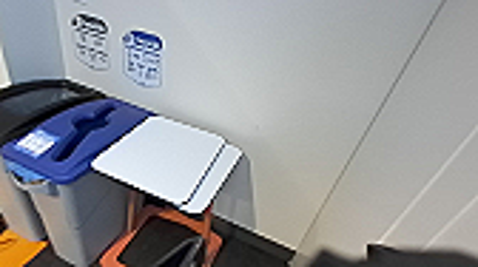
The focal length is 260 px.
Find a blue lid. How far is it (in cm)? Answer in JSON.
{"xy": [58, 151], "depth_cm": 91.3}
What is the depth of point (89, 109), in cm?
109.4
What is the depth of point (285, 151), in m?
1.150
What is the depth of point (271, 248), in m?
1.417
